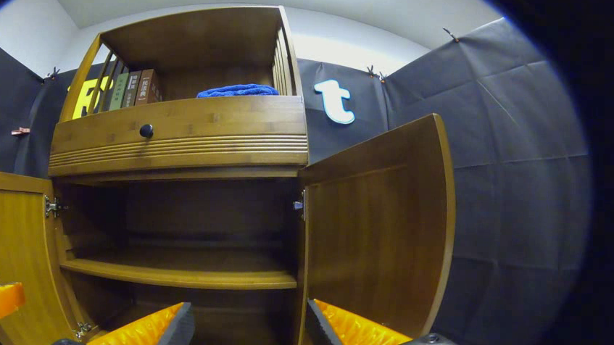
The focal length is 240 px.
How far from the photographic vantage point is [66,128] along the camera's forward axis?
29.2 cm

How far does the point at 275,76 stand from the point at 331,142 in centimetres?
46.6

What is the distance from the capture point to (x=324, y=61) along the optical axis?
4.032ft

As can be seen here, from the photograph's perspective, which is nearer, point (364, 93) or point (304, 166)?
point (304, 166)

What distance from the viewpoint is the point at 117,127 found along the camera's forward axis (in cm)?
32.9

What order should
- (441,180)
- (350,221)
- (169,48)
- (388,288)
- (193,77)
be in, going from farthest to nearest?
(193,77), (169,48), (350,221), (388,288), (441,180)

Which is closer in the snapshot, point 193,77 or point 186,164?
point 186,164

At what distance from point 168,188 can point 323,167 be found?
1.920 ft

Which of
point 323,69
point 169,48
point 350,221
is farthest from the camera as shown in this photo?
point 323,69

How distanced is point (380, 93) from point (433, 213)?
4.339 ft

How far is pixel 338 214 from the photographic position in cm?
28.5

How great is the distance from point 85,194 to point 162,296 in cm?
50.1

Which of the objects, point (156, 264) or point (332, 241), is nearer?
point (332, 241)

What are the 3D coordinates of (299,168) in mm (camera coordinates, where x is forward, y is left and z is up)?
(408, 14, 8)

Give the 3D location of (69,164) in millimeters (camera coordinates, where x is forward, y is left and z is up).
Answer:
(280, 459, 41)

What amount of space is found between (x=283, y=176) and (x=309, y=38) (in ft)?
4.240

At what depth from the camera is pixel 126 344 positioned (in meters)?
0.054

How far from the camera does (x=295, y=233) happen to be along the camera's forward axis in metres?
0.446

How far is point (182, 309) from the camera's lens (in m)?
0.108

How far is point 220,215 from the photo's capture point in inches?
27.29

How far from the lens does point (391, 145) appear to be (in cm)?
18.9

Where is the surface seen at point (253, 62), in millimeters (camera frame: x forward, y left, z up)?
(794, 175, 487)

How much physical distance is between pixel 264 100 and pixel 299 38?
1.146m
